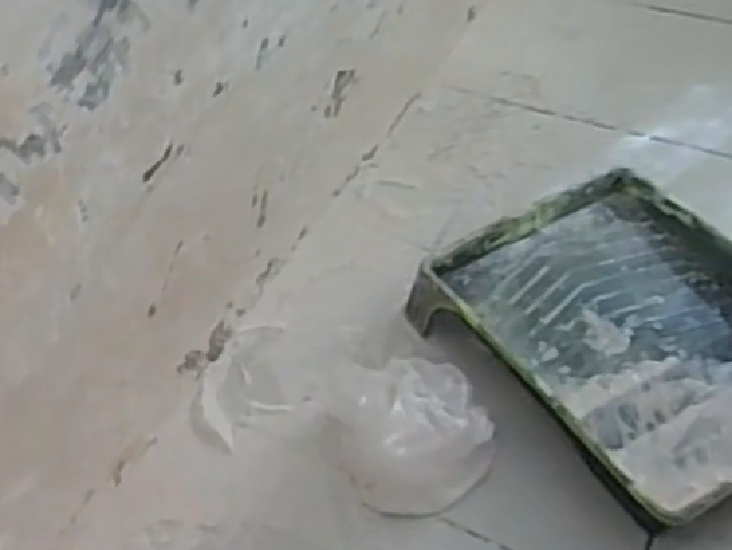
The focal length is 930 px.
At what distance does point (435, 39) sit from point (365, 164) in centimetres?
23.1

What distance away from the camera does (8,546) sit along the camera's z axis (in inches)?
29.05

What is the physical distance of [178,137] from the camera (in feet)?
2.553

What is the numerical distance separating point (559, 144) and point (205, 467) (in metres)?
0.606

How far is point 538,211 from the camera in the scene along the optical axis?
1025mm

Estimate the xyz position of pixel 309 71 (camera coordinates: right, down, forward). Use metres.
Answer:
(-0.061, -0.215, 0.976)

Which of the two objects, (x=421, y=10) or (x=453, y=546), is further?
(x=421, y=10)

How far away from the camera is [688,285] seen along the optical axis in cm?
98.3

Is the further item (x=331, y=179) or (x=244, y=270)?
(x=331, y=179)

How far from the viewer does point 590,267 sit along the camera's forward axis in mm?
997

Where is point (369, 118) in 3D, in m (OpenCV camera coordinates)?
(0.002, -0.193, 1.150)

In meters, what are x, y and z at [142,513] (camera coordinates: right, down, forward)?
(-0.204, 0.217, 0.841)

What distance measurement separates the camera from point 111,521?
0.833 meters

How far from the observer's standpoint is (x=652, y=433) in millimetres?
896

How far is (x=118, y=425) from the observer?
82.6 cm

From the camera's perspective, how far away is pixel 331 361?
973mm

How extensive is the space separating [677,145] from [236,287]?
0.578 meters

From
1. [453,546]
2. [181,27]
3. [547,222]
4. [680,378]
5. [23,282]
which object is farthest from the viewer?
[547,222]

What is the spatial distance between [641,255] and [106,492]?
1.919 ft

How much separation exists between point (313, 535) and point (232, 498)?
3.23 inches

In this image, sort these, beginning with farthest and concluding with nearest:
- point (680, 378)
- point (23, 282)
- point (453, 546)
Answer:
point (680, 378)
point (453, 546)
point (23, 282)

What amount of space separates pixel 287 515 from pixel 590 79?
2.353 feet
